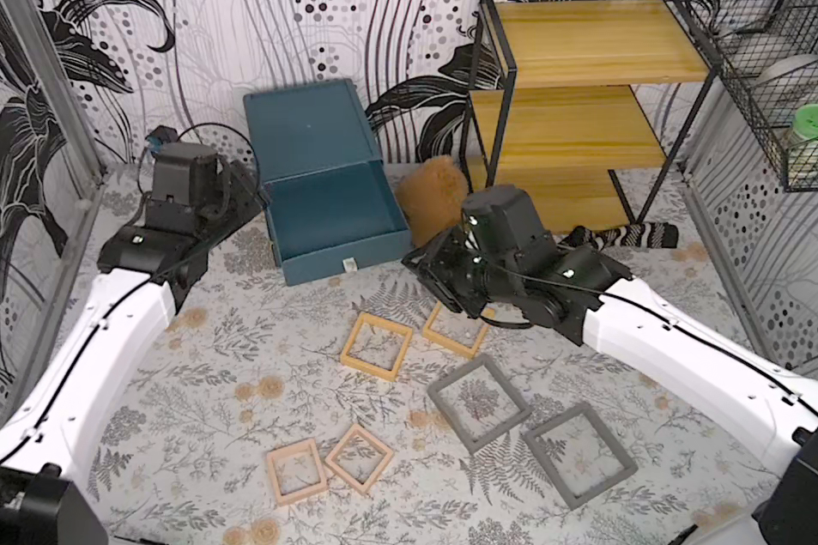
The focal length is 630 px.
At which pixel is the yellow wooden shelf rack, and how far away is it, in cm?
(653, 45), 99.2 cm
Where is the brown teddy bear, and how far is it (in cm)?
(440, 178), 103.7 cm
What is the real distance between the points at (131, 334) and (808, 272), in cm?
98.3
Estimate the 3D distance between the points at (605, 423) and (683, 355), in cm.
45.6
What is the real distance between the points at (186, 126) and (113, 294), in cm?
72.8
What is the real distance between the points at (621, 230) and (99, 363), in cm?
89.7
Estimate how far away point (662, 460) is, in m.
0.870
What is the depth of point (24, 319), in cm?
103.7
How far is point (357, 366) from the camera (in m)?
0.964
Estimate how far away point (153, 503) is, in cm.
84.2
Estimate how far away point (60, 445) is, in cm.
43.2
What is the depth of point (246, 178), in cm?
73.5
